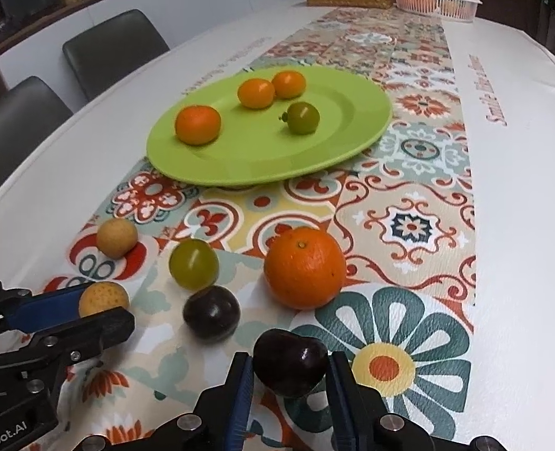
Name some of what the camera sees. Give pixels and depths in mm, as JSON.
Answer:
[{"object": "dark plum", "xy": [291, 361], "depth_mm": 106}]

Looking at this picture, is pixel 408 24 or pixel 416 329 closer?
pixel 416 329

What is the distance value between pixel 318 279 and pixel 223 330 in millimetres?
51

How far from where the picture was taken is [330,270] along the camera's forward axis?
0.472 ft

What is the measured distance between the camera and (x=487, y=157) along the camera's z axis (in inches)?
9.01

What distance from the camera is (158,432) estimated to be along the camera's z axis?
2.53 inches

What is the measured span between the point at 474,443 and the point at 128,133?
0.41 metres

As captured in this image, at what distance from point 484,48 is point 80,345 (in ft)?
2.37

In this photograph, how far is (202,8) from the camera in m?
1.33

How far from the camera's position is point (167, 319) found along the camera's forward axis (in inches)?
6.65

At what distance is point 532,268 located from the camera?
0.15 metres

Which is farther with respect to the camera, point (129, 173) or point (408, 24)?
point (408, 24)

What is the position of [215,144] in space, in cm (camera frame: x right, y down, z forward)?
(-5.4, -7.2, 27.8)

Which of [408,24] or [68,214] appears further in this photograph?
[408,24]

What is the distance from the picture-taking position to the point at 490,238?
17.3cm

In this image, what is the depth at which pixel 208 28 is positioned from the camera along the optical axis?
55.84 inches

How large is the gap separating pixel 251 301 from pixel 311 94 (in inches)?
9.33

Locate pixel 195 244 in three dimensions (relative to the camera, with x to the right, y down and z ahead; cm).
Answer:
(-4.4, 1.0, 17.3)
